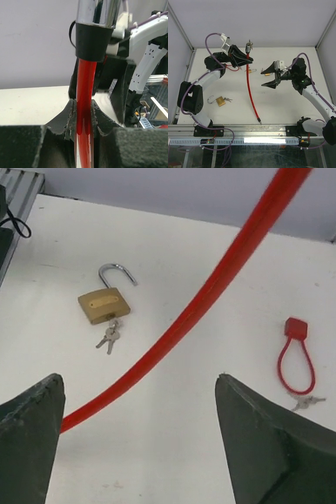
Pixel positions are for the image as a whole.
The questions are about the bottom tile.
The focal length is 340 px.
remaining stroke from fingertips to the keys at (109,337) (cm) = 24.2
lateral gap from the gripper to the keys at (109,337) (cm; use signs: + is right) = -5.0
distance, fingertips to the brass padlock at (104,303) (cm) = 38.1
